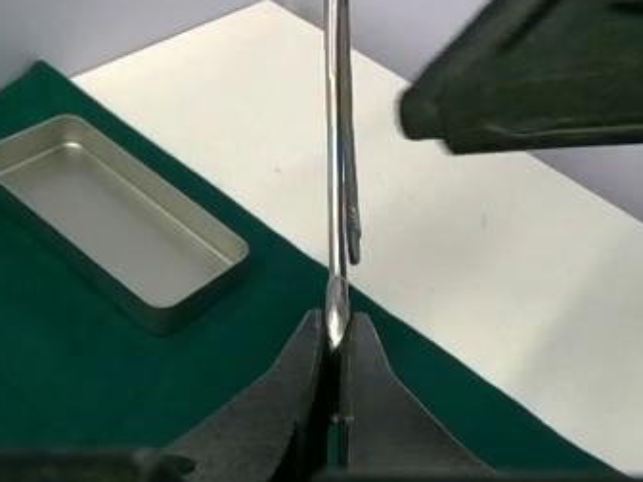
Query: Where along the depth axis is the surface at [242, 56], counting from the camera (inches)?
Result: 29.3 in
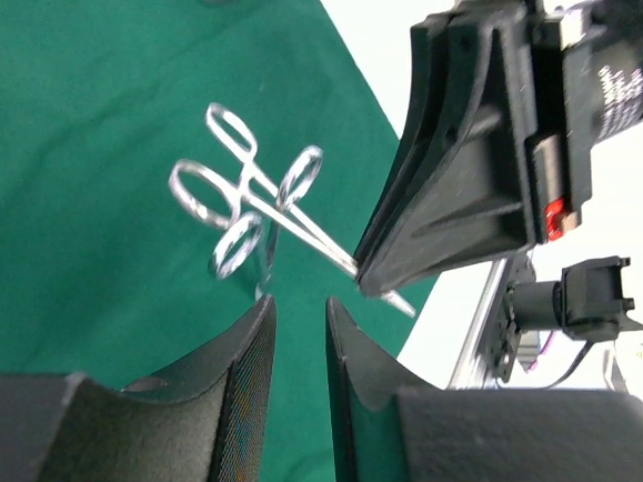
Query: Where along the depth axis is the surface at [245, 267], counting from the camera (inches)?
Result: 11.7 in
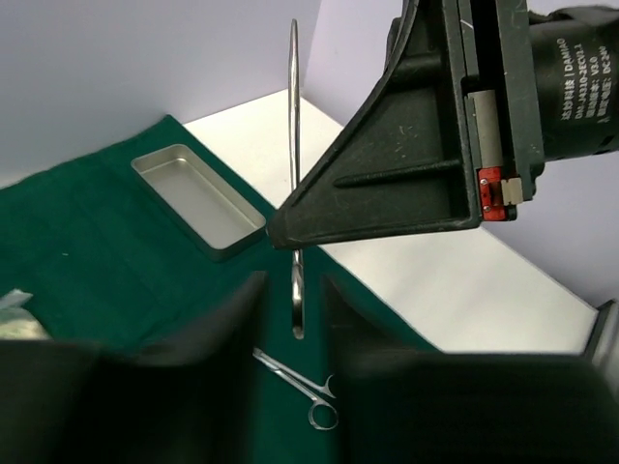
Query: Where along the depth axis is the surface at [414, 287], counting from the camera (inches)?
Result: 21.1 in
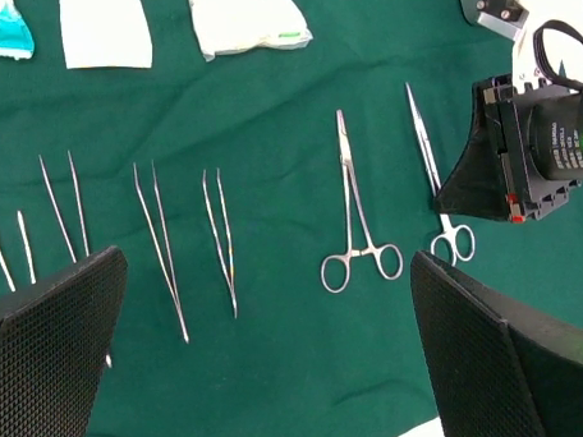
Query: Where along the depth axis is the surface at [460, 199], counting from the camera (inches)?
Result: 15.5 in
